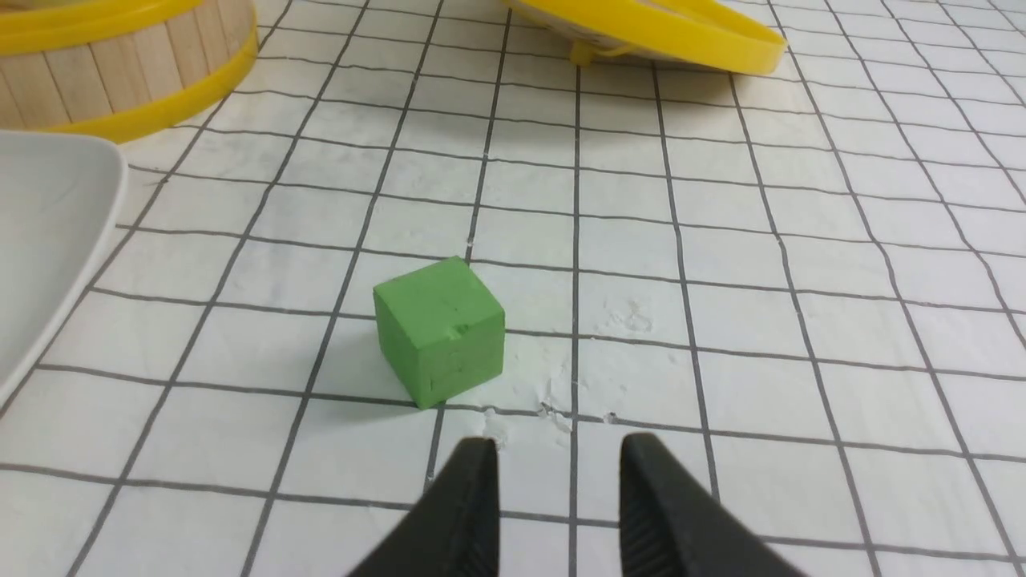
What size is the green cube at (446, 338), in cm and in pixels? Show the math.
True span: about 4.8 cm
Edge pixels: (412, 271), (471, 388)
Span in pixels = sqrt((471 - 412)^2 + (388 - 271)^2) = 131 px
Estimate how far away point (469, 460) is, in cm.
10.4
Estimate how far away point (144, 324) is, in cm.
28.2
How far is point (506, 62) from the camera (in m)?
0.462
